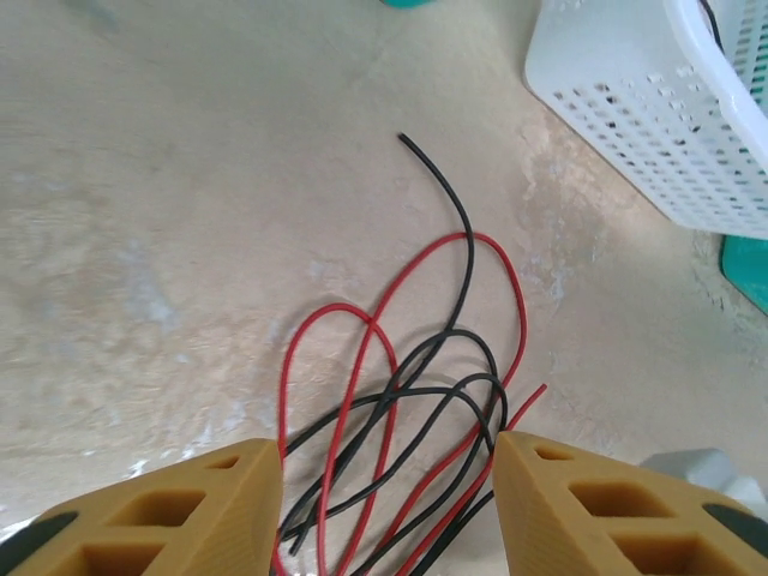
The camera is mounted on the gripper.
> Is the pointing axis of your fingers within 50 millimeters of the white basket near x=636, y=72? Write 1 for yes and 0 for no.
0
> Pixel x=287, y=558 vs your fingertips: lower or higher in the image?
lower
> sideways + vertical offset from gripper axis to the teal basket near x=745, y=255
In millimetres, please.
right by 293 millimeters, then down by 70 millimeters
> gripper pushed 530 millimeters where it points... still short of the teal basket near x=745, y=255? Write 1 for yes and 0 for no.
0
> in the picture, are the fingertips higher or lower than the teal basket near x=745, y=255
lower
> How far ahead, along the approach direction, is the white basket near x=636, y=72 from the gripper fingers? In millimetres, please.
roughly 157 millimeters
